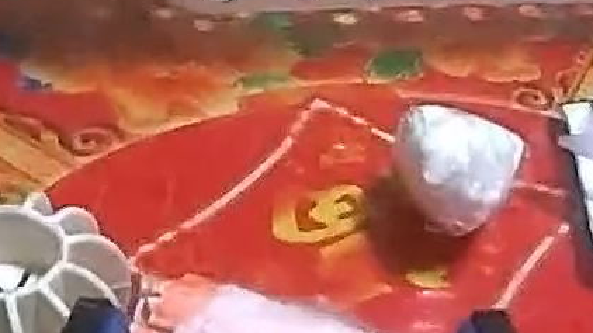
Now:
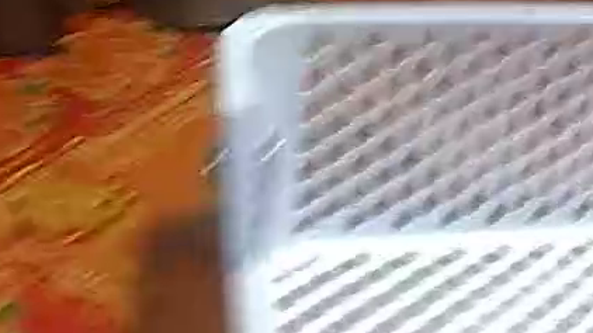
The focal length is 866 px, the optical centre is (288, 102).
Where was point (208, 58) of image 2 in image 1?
out of view
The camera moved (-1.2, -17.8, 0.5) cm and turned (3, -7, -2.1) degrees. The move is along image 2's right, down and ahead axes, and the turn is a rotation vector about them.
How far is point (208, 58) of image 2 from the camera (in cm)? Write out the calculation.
In image 1: out of view, so can't triangulate
Estimated depth ≈ 53.6 cm
